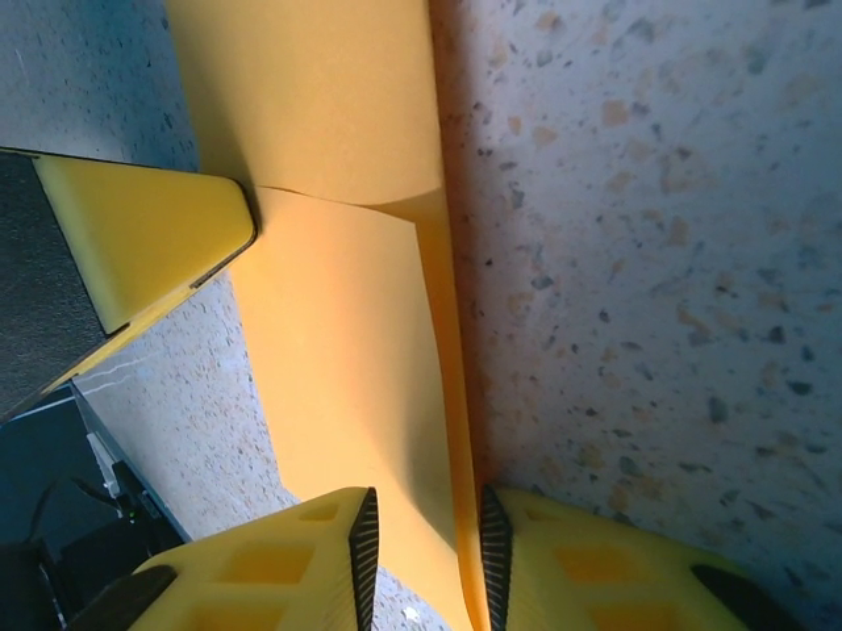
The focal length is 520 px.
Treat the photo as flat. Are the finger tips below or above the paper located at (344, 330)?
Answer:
below
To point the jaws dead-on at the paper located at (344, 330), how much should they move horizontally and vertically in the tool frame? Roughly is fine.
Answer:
left: 0.02 m; up: 0.02 m
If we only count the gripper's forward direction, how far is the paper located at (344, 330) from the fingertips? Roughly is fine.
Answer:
about 0.03 m
